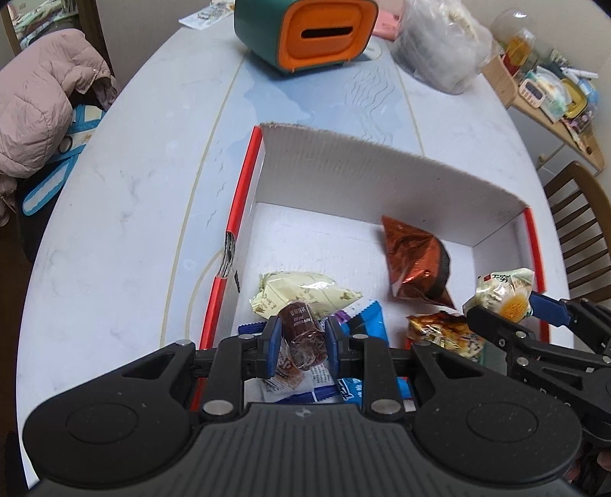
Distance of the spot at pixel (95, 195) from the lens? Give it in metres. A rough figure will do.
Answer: approx. 0.27m
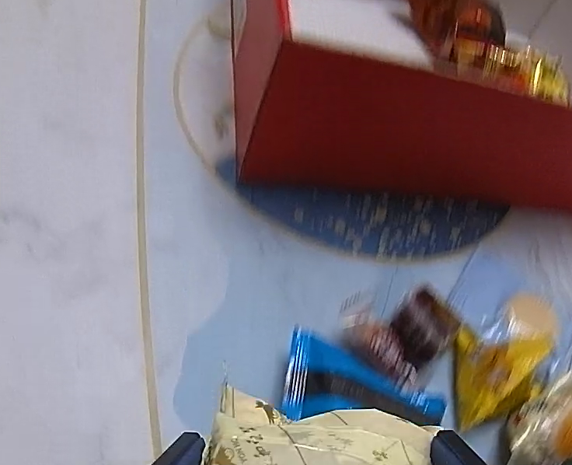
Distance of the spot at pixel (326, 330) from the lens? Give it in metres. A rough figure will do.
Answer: approx. 0.29m
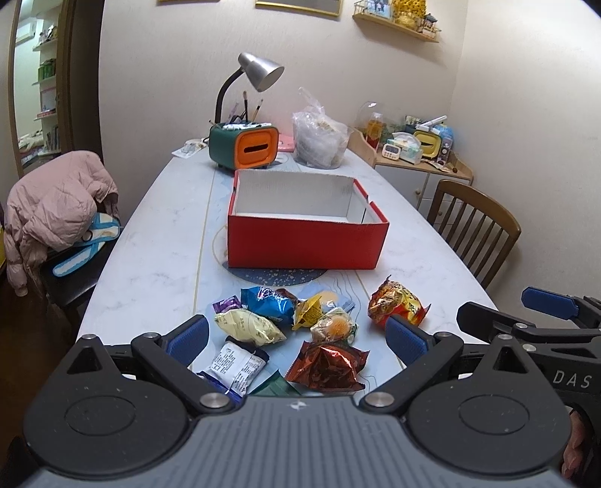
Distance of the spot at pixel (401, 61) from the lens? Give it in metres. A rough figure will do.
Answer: approx. 1.12m
